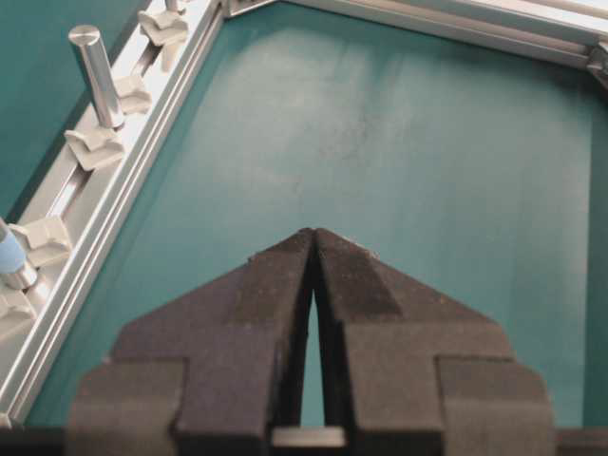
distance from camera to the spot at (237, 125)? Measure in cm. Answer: The depth is 31.2 cm.
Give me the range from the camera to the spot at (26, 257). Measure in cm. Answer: It's roughly 22.5 cm from the lens.
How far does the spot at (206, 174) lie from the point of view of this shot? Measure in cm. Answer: It's about 29.6 cm away.
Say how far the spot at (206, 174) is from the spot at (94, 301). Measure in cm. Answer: Roughly 8.1 cm.
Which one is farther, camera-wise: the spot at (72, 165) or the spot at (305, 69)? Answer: the spot at (305, 69)
